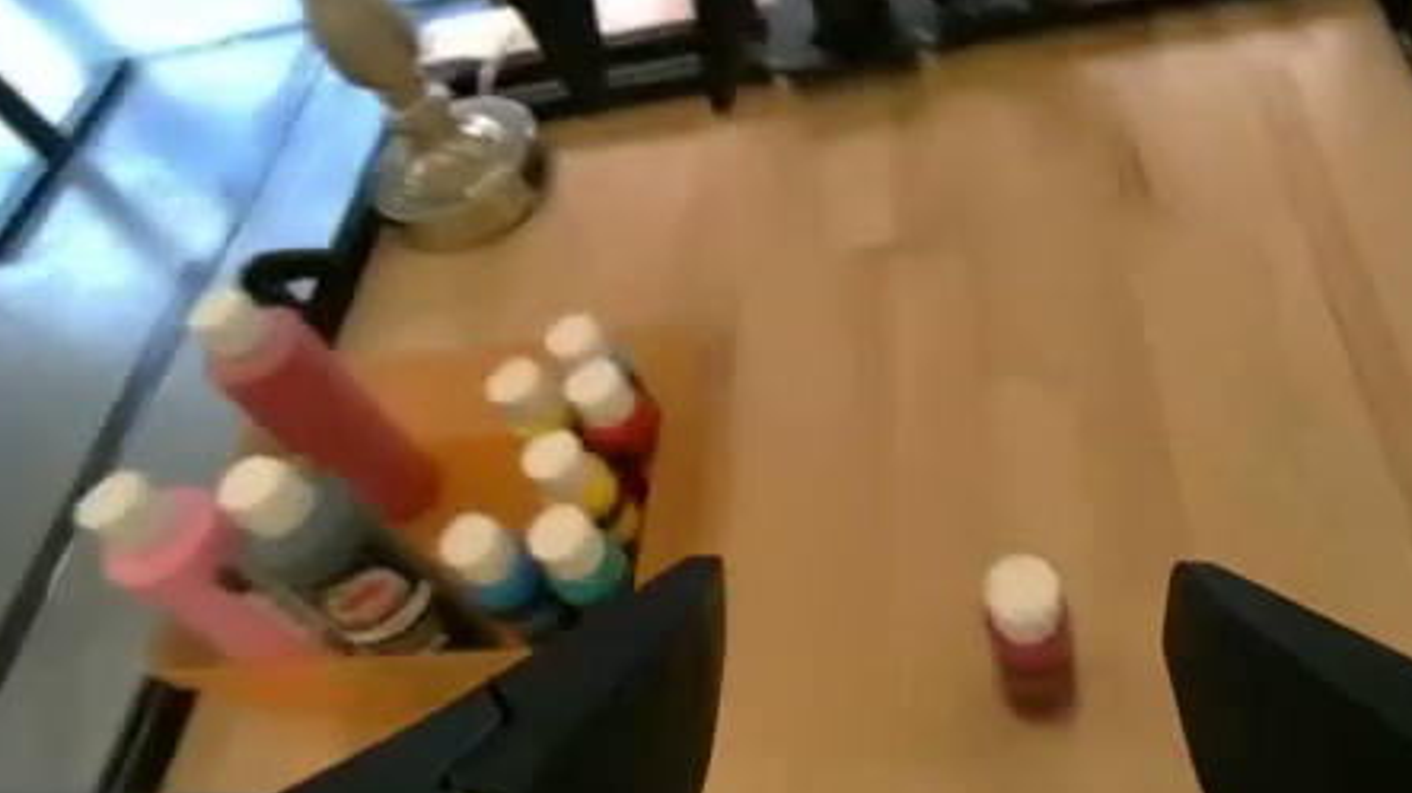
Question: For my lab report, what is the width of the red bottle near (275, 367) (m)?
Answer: ~0.046 m

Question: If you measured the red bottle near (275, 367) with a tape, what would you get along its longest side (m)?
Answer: ~0.163 m

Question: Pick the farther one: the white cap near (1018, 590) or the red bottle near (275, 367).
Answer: The red bottle

